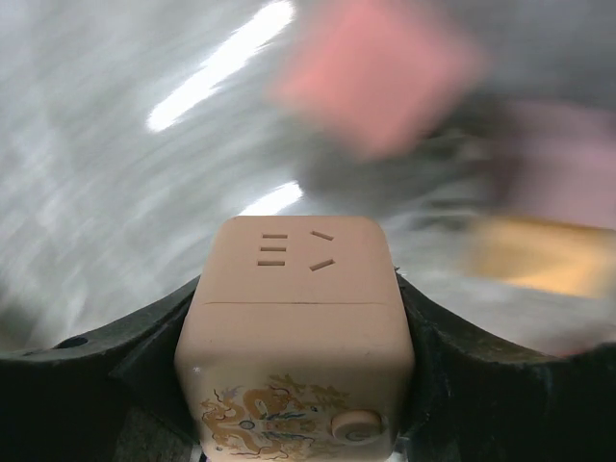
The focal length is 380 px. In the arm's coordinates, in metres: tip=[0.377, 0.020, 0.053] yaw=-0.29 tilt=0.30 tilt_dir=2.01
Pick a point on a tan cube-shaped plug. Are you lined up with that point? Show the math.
Tan cube-shaped plug: at (295, 358)
Where the gripper would land: (302, 276)
Error right in the image ≈ 0.014 m
Error up in the image ≈ 0.033 m (measured in the arm's xy plane; from this camera angle, the point appears below the landing spot)
Image right, in the arm's axes = (cos(yaw), sin(yaw)) = (cos(-0.29), sin(-0.29)) = (0.958, -0.286)
Image up, in the arm's axes = (-sin(yaw), cos(yaw)) = (0.286, 0.958)
Move = error right × image right + error up × image up = 0.014 × (0.958, -0.286) + 0.033 × (0.286, 0.958) = (0.023, 0.028) m
New position = tip + move = (0.377, 0.020) + (0.023, 0.028) = (0.400, 0.048) m
Distance to move = √(0.023² + 0.028²) = 0.036 m
Lined up (within 0.02 m)? 0.036 ≥ 0.02, so no
